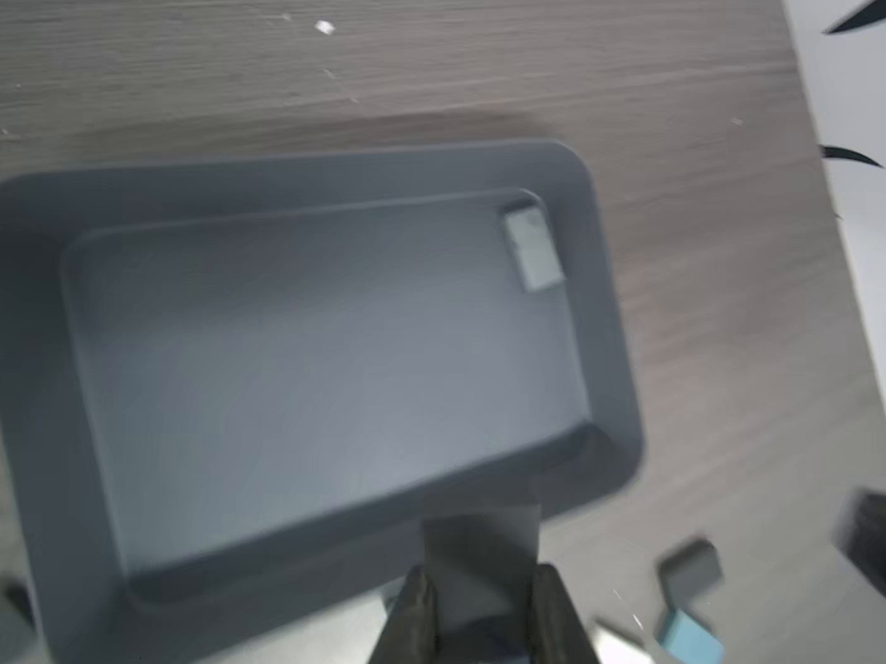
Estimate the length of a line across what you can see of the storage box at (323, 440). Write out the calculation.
True size ≈ 19.0 cm
Endpoints: (266, 158), (355, 595)
Apparent size = √((355 − 266)² + (595 − 158)²) = 446 px
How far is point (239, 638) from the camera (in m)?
0.170
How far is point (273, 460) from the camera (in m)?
0.212
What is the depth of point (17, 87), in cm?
19.0
